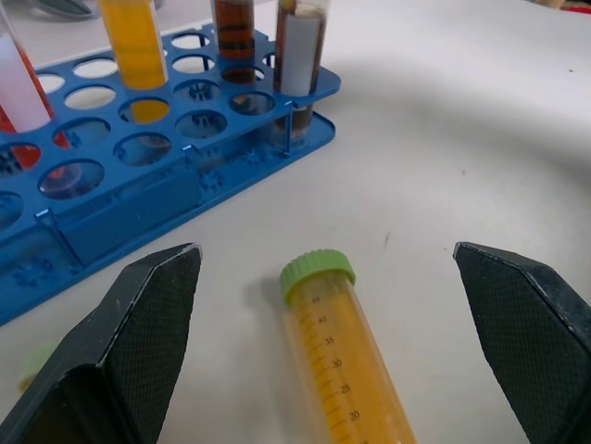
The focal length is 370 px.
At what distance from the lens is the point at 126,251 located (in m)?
0.195

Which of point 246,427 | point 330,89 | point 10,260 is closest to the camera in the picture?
point 246,427

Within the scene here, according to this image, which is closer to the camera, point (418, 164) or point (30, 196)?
point (30, 196)

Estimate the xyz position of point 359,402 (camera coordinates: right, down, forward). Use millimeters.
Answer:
(23, 66, 132)

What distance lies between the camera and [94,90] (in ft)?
0.828

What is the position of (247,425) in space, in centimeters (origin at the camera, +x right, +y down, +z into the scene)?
(-1.9, 8.2, 14.5)

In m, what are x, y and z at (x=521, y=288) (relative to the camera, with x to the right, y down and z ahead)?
(0.046, 0.014, 0.074)

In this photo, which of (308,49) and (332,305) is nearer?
(332,305)

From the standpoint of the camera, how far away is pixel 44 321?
0.173 m

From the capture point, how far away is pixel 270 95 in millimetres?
230

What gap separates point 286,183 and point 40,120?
0.471 feet

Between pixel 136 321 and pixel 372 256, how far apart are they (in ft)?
0.506

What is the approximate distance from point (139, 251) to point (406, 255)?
14.7 cm

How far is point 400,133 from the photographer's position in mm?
284

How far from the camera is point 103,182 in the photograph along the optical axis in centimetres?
17.0

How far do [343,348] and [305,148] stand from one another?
152 mm

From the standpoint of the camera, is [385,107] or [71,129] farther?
[385,107]

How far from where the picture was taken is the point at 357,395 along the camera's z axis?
0.133 m

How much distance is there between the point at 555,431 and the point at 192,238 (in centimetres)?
18.1

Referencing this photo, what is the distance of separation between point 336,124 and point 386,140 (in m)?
0.041

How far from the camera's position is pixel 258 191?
23.6 centimetres

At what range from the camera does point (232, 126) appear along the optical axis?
0.673 feet

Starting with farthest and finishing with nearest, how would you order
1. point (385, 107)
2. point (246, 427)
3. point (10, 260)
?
point (385, 107)
point (10, 260)
point (246, 427)
